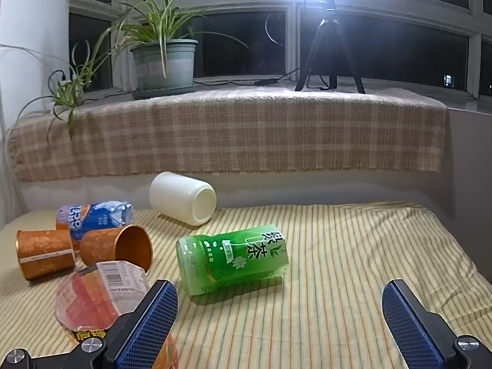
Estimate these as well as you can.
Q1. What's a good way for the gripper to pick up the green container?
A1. Grip it gently around its middle.

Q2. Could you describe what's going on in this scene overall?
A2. Several cups and packaged items lie on a striped cloth in front of a window, with a gripper's two fingers reaching in from the bottom. Behind them, a checked cloth covers a ledge that holds a potted plant and a tripod. It looks dark outside the window.

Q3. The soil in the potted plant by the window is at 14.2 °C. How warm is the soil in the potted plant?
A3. 14.2 °C

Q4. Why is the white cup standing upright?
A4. It isn't; it's lying on its side.

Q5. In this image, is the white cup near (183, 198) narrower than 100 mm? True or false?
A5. True

